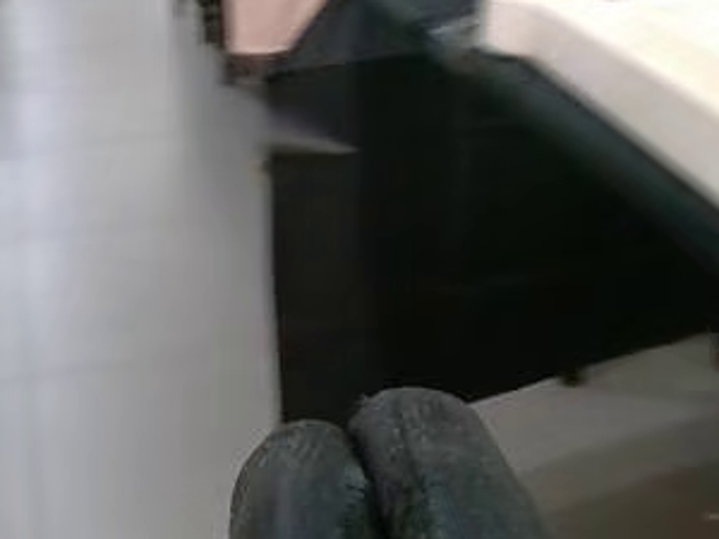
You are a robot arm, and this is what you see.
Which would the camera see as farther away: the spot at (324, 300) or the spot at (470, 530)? The spot at (324, 300) is deeper.
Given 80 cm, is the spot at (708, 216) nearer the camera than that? Yes
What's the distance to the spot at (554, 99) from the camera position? It's roughly 58.1 cm from the lens.
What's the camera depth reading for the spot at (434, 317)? Looks like 94.3 cm.
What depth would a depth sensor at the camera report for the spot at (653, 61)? Somewhere near 51.3 cm.
